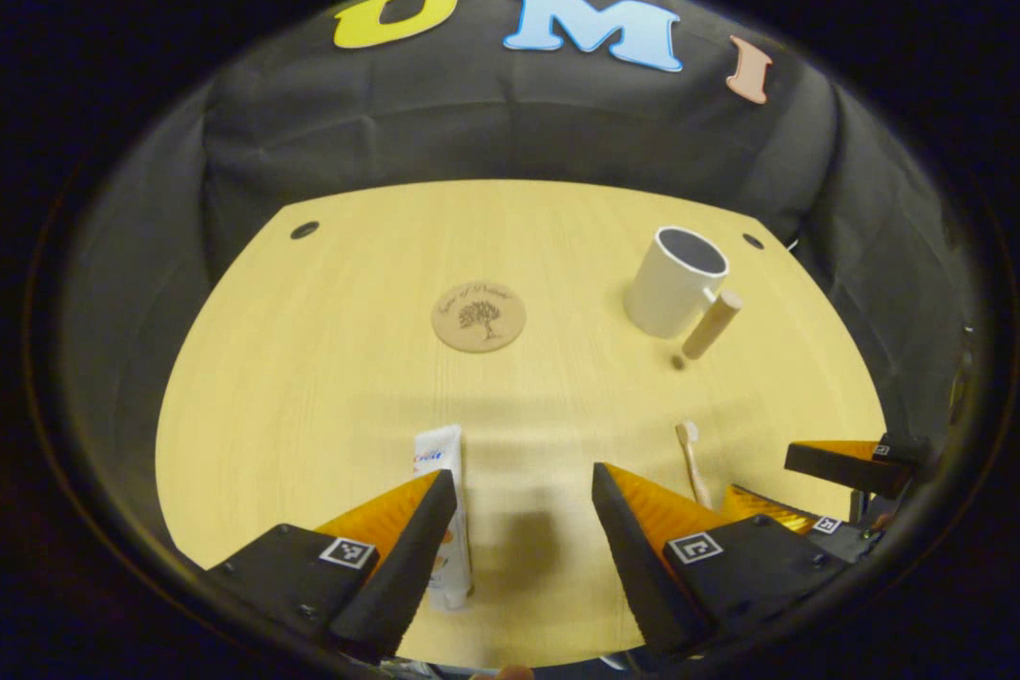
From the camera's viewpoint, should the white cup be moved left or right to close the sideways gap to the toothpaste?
Left.
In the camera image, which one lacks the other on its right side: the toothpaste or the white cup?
The white cup.
